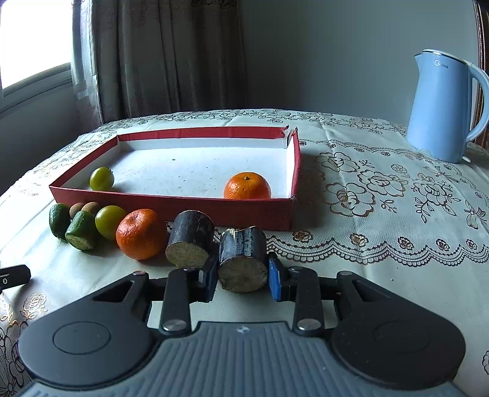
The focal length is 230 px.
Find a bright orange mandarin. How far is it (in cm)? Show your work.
Position in the image: (248, 186)
Edge pixels: (225, 185), (269, 185)
Size in the image = 269 - 225 = 44 px
True size: about 3.9 cm
Distance = focal length * true size / size in the image = 230 * 3.9 / 44 = 20.4 cm
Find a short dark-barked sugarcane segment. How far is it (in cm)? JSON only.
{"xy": [243, 263], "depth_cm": 11.8}
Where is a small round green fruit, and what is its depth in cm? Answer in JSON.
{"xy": [101, 179], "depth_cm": 24.8}
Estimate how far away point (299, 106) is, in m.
1.088
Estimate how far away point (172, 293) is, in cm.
7.5
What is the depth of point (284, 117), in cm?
51.1
